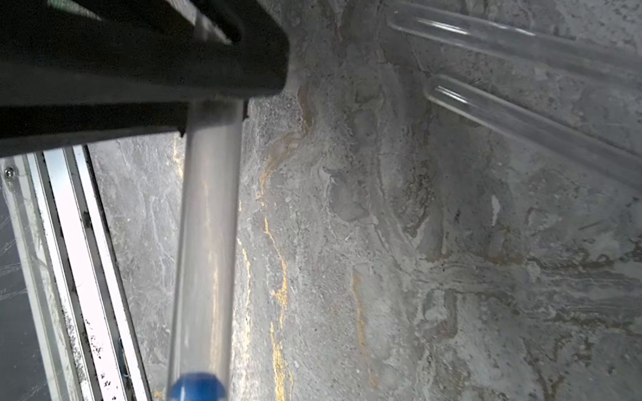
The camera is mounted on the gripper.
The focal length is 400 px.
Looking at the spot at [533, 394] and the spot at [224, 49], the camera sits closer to the spot at [224, 49].
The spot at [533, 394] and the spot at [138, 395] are 237 mm apart.
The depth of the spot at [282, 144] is 262 mm.
